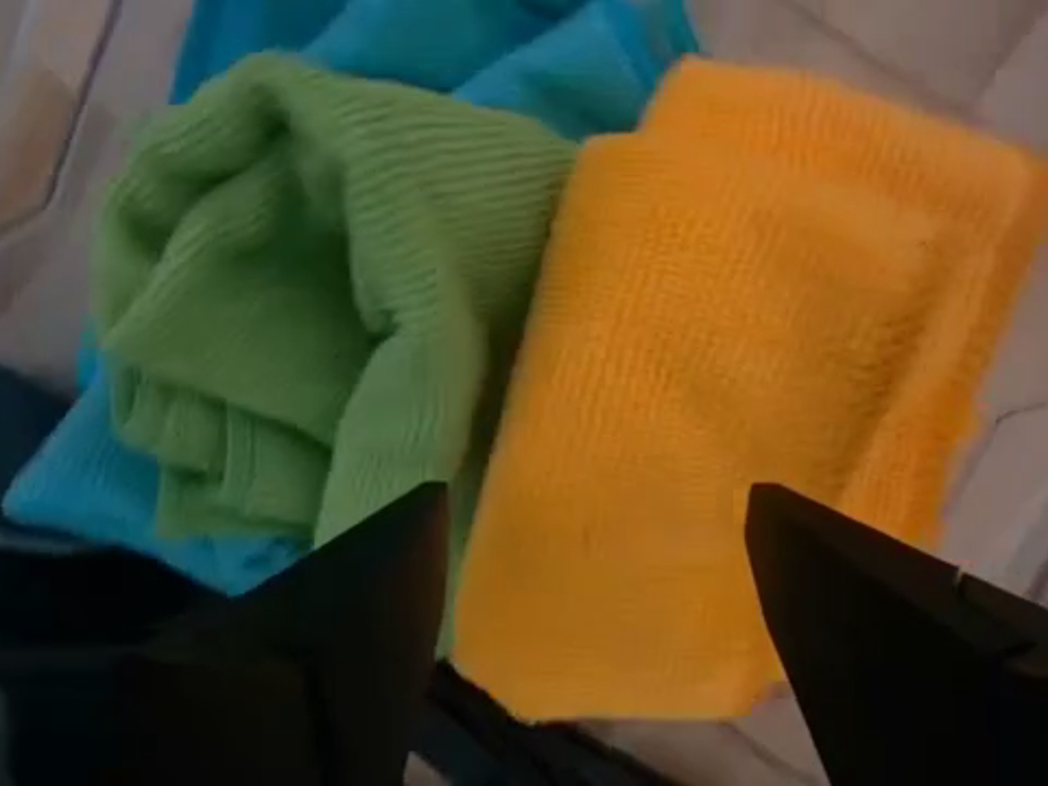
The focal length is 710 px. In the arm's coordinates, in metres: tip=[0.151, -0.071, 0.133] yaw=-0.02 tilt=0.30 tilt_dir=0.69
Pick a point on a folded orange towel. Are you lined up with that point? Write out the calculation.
Folded orange towel: pixel (760, 374)
Where the gripper would land: (575, 485)
Offset right in the picture: about 0.035 m
Offset up in the picture: about 0.020 m
Picture right, in the arm's axes = (cos(yaw), sin(yaw)) = (cos(-0.02), sin(-0.02)) = (1.000, -0.020)
Picture up, in the arm's axes = (-sin(yaw), cos(yaw)) = (0.020, 1.000)
Move = offset right * picture right + offset up * picture up = 0.035 * (1.000, -0.020) + 0.020 * (0.020, 1.000) = (0.035, 0.019) m
Goal = tip + move = (0.151, -0.071) + (0.035, 0.019) = (0.186, -0.052) m
Distance to move = sqrt(0.035^2 + 0.019^2) = 0.040 m
Lined up (within 0.02 m)? 0.040 >= 0.02, so no
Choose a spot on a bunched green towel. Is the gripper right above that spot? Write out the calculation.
Bunched green towel: pixel (280, 328)
Where the gripper would land: (575, 485)
Offset right in the picture: about -0.053 m
Offset up in the picture: about 0.028 m
Picture right, in the arm's axes = (cos(yaw), sin(yaw)) = (cos(-0.02), sin(-0.02)) = (1.000, -0.020)
Picture up, in the arm's axes = (-sin(yaw), cos(yaw)) = (0.020, 1.000)
Move = offset right * picture right + offset up * picture up = -0.053 * (1.000, -0.020) + 0.028 * (0.020, 1.000) = (-0.052, 0.029) m
Goal = tip + move = (0.151, -0.071) + (-0.052, 0.029) = (0.099, -0.042) m
Distance to move = sqrt((-0.052)^2 + 0.029^2) = 0.060 m
Lined up (within 0.02 m)? 0.060 >= 0.02, so no
